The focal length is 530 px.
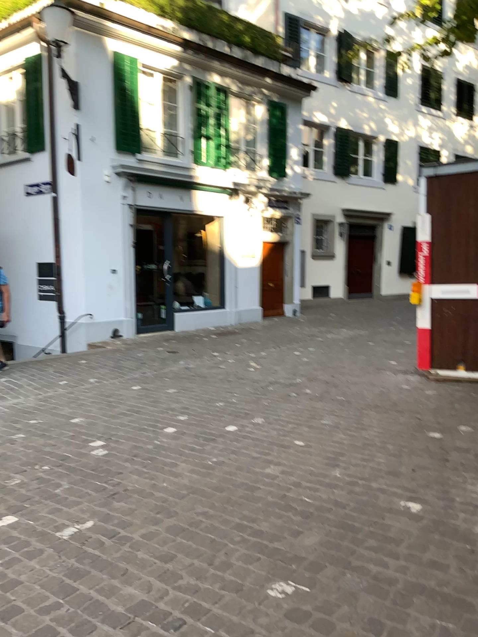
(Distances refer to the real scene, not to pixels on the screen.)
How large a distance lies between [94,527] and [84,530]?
50mm

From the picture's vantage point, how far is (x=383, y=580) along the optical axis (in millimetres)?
2207

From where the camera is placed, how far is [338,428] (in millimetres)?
4266

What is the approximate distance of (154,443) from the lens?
407cm

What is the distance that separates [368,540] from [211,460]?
1386 millimetres

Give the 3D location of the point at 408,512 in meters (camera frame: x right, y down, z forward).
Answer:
(0.90, 1.06, 2.79)

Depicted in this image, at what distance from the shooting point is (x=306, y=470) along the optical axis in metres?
3.42

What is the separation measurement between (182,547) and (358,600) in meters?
0.84

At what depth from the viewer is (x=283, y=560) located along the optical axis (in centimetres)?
237

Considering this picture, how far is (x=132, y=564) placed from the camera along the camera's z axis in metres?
2.35

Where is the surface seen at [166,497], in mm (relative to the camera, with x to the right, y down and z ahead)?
(-410, 1073, 3057)

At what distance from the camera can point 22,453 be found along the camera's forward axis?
393cm

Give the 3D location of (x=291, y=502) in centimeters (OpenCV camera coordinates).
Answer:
(30, 106, 295)

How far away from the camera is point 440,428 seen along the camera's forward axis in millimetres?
4238

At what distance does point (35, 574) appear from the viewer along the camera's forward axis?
2.29m
